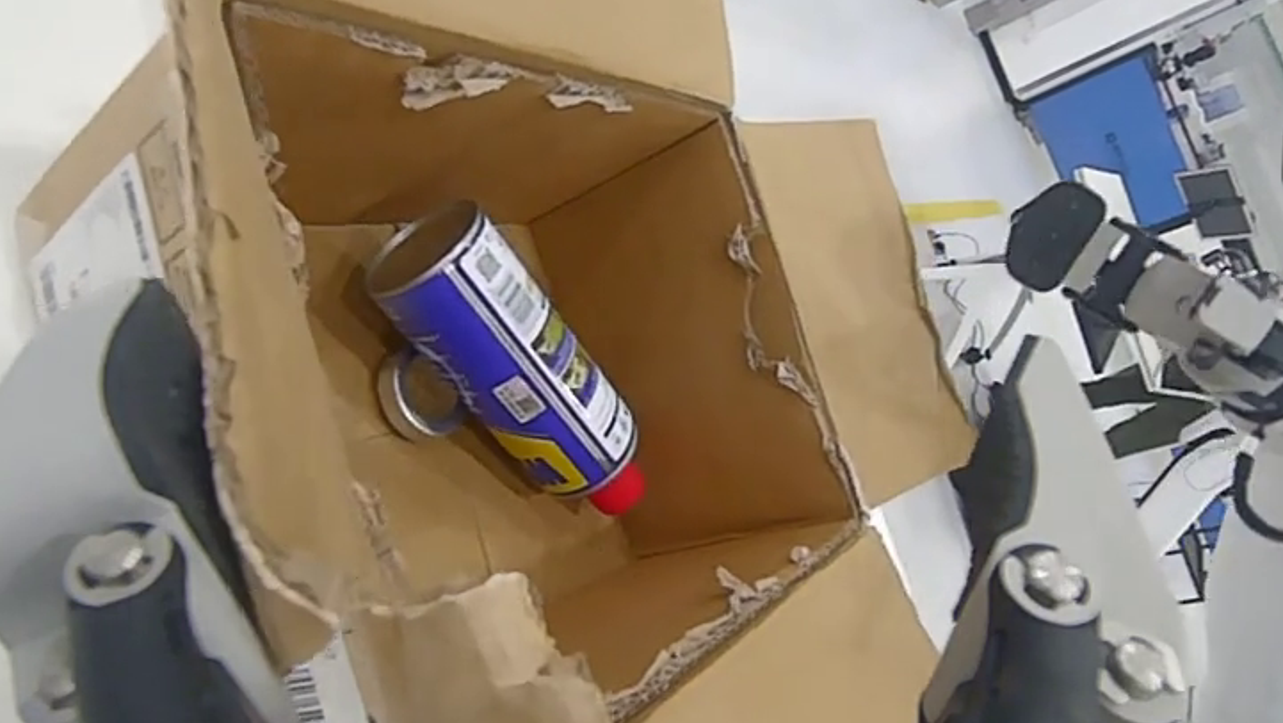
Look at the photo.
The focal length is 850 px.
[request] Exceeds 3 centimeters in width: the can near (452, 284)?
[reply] Yep
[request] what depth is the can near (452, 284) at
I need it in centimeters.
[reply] 38.3 centimeters
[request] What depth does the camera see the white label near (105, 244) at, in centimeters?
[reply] 27.2 centimeters
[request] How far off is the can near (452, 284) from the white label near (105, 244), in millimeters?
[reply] 146 millimeters
